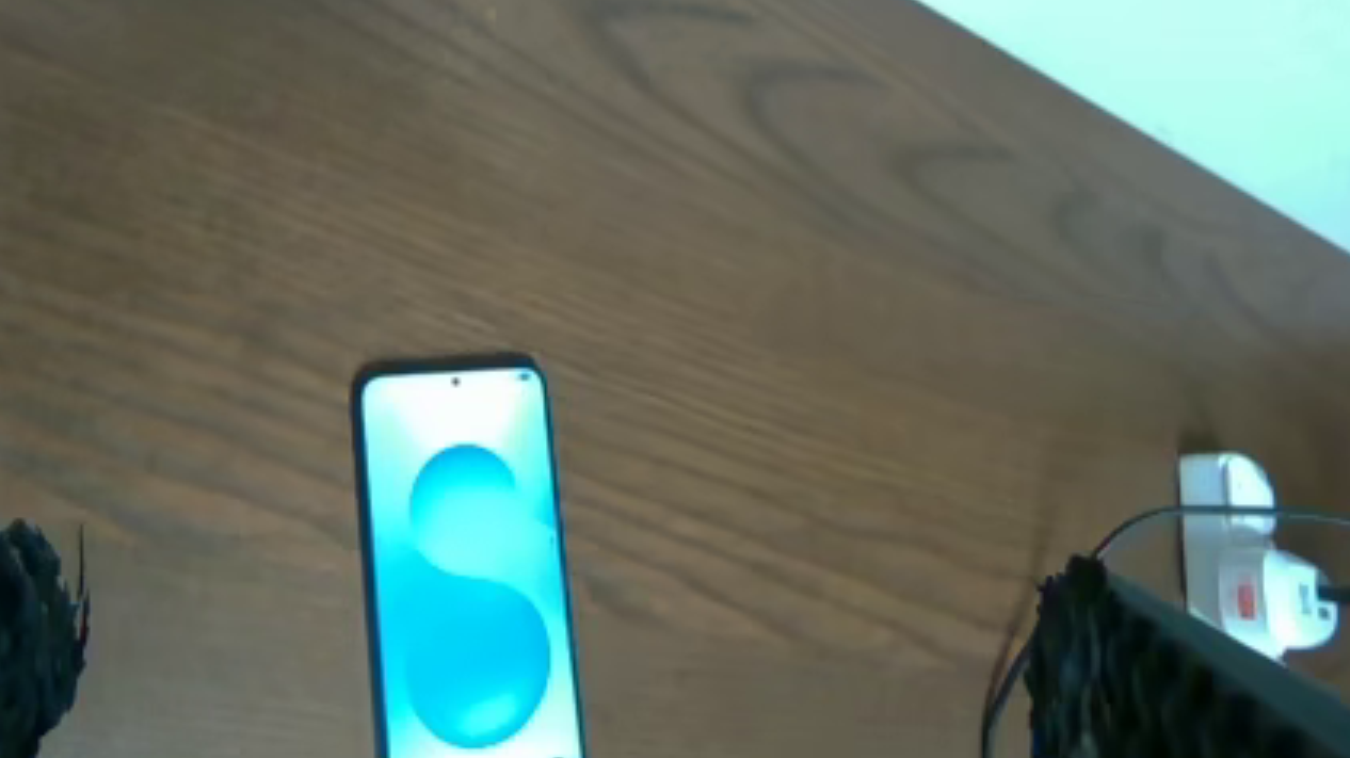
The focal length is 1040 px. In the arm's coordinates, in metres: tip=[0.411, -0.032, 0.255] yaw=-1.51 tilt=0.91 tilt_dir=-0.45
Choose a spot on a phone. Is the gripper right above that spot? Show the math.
Phone: pixel (465, 570)
Going straight down, the gripper lands at: (84, 587)
Gap right in the picture ~ 0.122 m
Gap up in the picture ~ 0.007 m
Picture right, in the arm's axes = (cos(yaw), sin(yaw)) = (cos(-1.51), sin(-1.51)) = (0.061, -0.998)
Picture up, in the arm's axes = (-sin(yaw), cos(yaw)) = (0.998, 0.061)
Move = gap right * picture right + gap up * picture up = 0.122 * (0.061, -0.998) + 0.007 * (0.998, 0.061) = (0.014, -0.121) m
New position = tip + move = (0.411, -0.032) + (0.014, -0.121) = (0.425, -0.153) m
Length of the move = sqrt(0.014**2 + (-0.121)**2) = 0.122 m
Lined up (within 0.02 m)? 0.122 >= 0.02, so no
